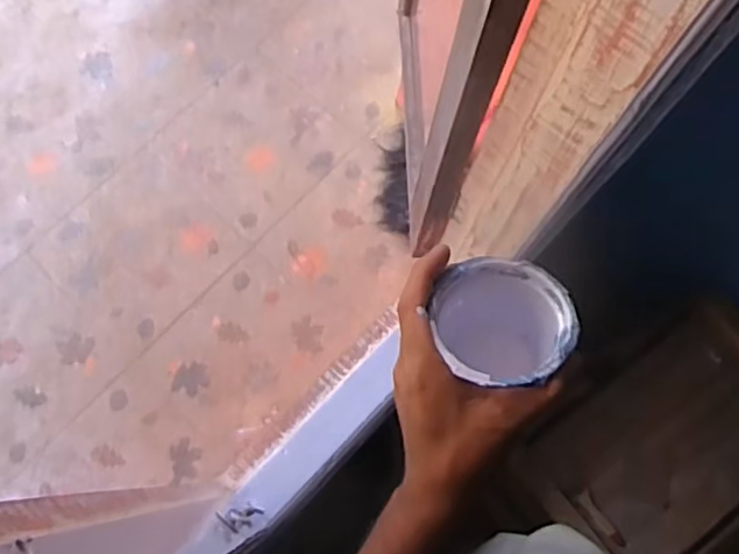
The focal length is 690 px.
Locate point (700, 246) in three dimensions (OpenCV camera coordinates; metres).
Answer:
(0.619, -0.058, 1.320)

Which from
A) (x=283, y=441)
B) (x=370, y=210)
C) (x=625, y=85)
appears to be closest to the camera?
(x=625, y=85)

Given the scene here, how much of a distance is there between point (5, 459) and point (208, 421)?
50.9cm

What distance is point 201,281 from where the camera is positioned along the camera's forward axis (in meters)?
1.700

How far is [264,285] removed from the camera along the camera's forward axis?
170.4 centimetres

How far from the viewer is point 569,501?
1.262 m

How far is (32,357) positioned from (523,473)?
1.202 m

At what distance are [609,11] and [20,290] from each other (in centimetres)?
166.0

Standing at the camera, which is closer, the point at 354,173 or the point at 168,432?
the point at 168,432

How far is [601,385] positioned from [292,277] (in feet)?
2.535

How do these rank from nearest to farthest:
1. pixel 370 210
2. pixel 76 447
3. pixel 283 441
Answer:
pixel 283 441 → pixel 76 447 → pixel 370 210

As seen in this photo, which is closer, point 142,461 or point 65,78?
point 142,461

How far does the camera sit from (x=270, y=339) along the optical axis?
65.65 inches

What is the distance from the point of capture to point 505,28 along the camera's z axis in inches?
20.35

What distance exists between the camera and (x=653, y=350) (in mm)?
1330

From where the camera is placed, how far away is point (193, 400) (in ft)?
5.327

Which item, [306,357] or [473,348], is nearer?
[473,348]

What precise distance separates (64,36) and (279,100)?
645mm

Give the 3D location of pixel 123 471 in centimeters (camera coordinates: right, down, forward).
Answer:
(-56.8, 45.0, 155.6)

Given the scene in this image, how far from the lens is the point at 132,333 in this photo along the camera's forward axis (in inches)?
64.76

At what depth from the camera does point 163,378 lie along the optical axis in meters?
1.628

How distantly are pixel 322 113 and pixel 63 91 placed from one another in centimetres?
71.6

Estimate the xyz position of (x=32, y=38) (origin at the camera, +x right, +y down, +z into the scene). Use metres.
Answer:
(-0.950, -0.670, 1.881)
